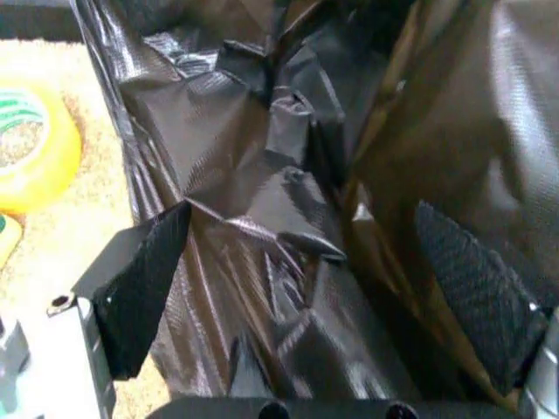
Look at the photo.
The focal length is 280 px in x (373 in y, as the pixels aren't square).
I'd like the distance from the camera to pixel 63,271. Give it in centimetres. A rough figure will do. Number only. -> 32
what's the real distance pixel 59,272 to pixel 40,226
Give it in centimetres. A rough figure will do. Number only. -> 5
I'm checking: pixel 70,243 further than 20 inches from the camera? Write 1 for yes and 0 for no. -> 0
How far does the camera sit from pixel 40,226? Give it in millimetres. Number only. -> 327
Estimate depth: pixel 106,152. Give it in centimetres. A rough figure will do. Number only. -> 36
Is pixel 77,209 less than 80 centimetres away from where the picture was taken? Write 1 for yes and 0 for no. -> 1
